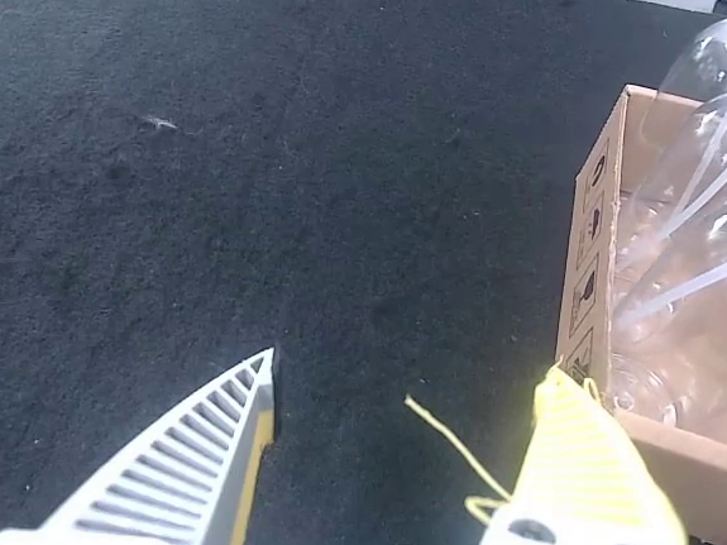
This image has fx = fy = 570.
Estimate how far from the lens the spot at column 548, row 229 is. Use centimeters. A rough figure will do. Roughly 26 cm from the viewpoint.
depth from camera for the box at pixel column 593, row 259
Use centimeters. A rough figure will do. 21 cm or so.
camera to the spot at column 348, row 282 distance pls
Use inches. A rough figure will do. Maybe 9 in.
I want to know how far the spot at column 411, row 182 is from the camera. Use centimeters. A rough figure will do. 27 cm.
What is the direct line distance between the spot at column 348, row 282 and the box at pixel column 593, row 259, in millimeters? About 90 mm apart.
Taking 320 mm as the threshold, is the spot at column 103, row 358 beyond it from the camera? No.
